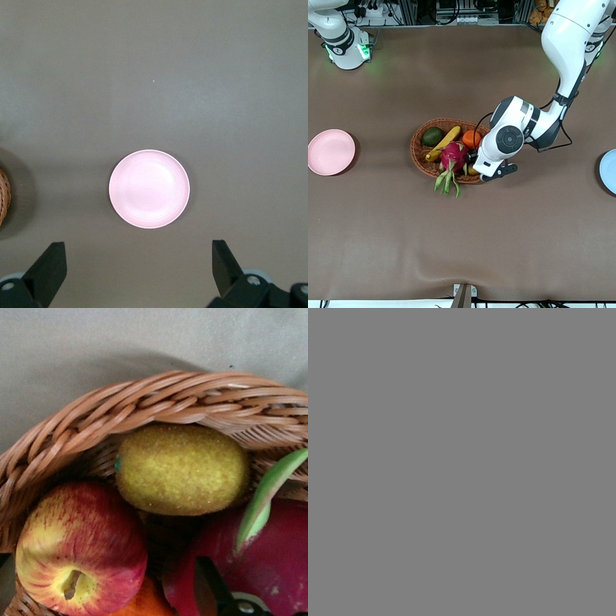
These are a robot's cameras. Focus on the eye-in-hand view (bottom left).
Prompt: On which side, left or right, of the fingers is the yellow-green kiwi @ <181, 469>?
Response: Right

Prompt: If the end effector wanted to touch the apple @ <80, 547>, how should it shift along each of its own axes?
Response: Left: 0.010 m, up: 0.022 m and back: 0.021 m

